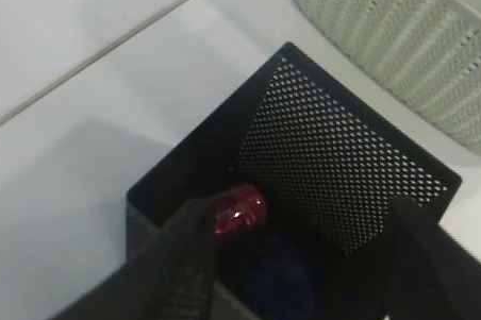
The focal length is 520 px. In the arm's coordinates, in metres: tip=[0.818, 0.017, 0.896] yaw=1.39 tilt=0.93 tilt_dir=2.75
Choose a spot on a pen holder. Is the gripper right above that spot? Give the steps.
Pen holder: pixel (333, 151)
Going straight down, the gripper lands at: (216, 314)
Offset right in the image ≈ 0.027 m
Offset up in the image ≈ 0.046 m
Image right, in the arm's axes = (cos(yaw), sin(yaw)) = (cos(1.39), sin(1.39)) = (0.180, 0.984)
Image up, in the arm's axes = (-sin(yaw), cos(yaw)) = (-0.984, 0.180)
Move = offset right × image right + offset up × image up = 0.027 × (0.180, 0.984) + 0.046 × (-0.984, 0.180) = (-0.040, 0.035) m
New position = tip + move = (0.818, 0.017) + (-0.040, 0.035) = (0.778, 0.052) m
Length of the move = √((-0.040)² + 0.035²) = 0.053 m
Lined up (within 0.02 m)? 0.053 ≥ 0.02, so no
